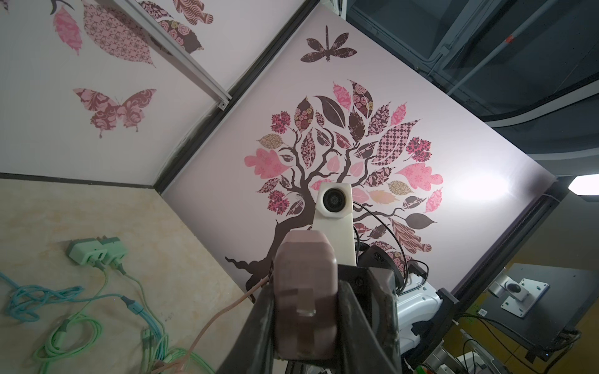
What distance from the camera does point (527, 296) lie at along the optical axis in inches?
23.31

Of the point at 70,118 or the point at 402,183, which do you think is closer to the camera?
the point at 70,118

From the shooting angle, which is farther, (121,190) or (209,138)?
(209,138)

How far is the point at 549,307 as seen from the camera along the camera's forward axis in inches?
20.59

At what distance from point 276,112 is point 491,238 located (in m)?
0.839

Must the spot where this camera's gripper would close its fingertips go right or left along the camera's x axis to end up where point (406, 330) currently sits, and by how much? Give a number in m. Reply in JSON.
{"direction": "right", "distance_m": 0.173}

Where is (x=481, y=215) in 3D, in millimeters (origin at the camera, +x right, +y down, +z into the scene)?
(581, 114, 680)

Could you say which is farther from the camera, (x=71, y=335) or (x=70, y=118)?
(x=70, y=118)

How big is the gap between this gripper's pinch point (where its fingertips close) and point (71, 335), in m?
0.450

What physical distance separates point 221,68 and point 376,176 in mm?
646

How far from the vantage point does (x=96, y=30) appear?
433 mm

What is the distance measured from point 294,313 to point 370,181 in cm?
70.4

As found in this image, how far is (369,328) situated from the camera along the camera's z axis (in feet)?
0.219

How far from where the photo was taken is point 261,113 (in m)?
0.825

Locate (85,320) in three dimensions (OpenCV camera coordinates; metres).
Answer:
(-0.353, 0.217, 0.339)

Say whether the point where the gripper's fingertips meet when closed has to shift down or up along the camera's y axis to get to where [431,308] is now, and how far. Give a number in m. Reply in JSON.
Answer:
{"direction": "down", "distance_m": 0.153}

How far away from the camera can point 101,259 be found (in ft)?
1.389

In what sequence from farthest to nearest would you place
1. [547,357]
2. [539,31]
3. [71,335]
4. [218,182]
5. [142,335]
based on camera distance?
[539,31] > [218,182] > [547,357] > [142,335] > [71,335]

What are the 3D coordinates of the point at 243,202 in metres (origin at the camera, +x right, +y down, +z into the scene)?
(-0.226, 0.086, 0.799)

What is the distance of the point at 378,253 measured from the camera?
0.871ft

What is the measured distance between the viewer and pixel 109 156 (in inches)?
24.61

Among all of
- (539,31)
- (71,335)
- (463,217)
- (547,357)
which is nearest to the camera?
(71,335)

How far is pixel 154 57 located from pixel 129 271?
50.0cm

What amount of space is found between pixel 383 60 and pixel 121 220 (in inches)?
37.74

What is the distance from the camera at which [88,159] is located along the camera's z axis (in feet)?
1.895

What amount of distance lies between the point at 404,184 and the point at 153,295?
762mm

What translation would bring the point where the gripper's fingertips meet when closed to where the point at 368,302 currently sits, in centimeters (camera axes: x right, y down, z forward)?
(5.0, 3.7, 6.4)
